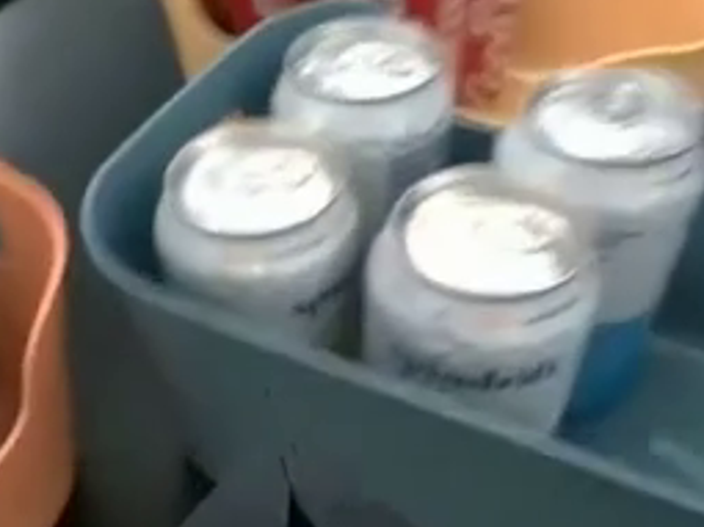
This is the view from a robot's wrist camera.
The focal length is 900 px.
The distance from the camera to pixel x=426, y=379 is 251 mm.
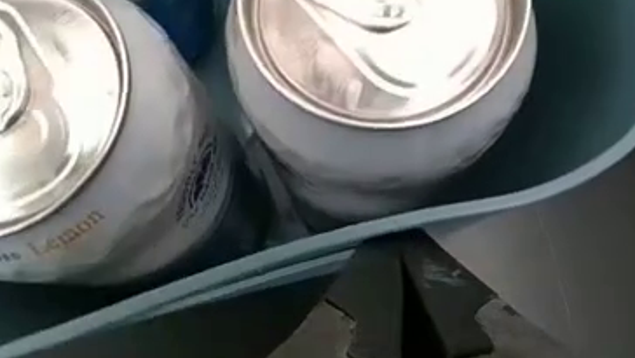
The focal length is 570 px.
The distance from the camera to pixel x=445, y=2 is 101 mm.
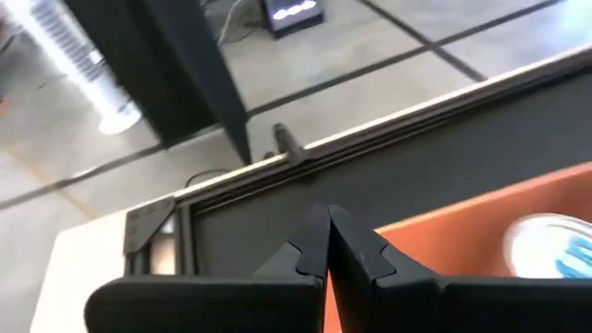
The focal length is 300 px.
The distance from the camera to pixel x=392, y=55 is 2069 mm.
